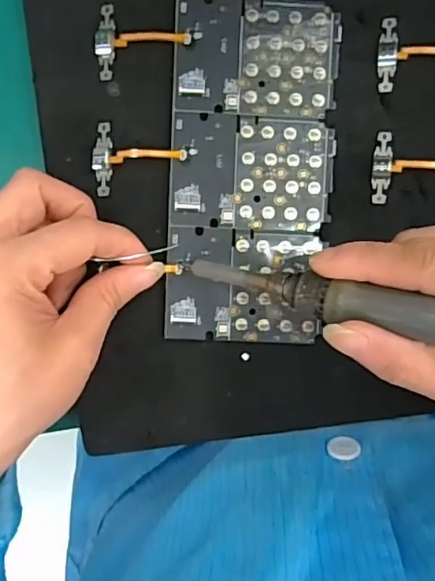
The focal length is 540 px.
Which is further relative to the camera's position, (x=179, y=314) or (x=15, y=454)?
(x=179, y=314)

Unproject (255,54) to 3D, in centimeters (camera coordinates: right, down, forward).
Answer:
(1.9, -11.5, 26.6)

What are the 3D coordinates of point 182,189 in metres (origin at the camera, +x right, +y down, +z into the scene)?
(-0.017, -0.049, 0.266)

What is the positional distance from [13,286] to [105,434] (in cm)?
10.6

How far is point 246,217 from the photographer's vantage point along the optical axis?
0.881ft

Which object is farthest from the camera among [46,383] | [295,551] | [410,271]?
[295,551]

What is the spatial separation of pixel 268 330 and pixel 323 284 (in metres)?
0.063

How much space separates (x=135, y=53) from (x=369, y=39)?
11.7 cm

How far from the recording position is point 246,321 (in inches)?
10.62

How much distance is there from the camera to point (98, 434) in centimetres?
27.5

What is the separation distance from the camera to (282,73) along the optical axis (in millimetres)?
266

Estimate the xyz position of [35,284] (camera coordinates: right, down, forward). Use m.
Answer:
(-0.072, -0.002, 0.211)

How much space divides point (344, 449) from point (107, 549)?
0.167 m

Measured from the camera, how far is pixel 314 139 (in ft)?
0.880

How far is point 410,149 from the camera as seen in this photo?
0.894ft

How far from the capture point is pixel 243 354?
27.5 centimetres

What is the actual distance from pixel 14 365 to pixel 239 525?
0.491ft

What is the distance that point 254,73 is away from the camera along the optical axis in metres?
0.266

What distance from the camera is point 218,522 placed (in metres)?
0.291

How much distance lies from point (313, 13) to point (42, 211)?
0.162 meters

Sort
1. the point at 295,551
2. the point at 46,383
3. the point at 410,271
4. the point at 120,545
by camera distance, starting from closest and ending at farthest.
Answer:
1. the point at 410,271
2. the point at 46,383
3. the point at 295,551
4. the point at 120,545

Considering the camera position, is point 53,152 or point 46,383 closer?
point 46,383

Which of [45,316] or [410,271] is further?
[45,316]
